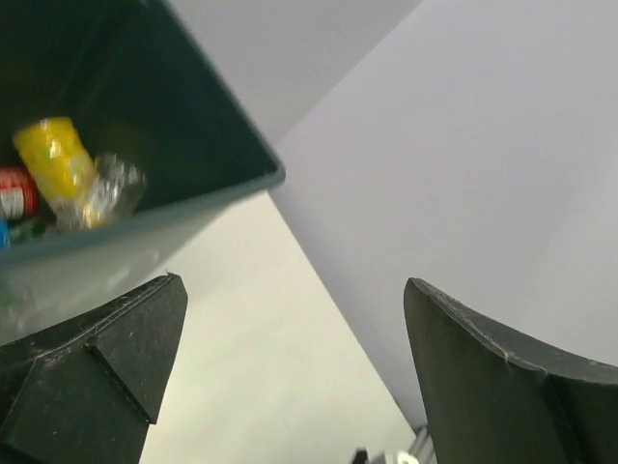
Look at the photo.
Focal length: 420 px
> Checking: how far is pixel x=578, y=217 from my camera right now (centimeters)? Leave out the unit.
74.6
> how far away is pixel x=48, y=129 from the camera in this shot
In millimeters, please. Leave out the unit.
475
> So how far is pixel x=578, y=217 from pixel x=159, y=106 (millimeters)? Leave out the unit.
715
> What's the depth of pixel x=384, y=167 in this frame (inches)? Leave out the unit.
35.4
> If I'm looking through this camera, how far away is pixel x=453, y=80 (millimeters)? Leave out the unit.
805
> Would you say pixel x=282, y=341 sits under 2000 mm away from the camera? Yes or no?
Yes.
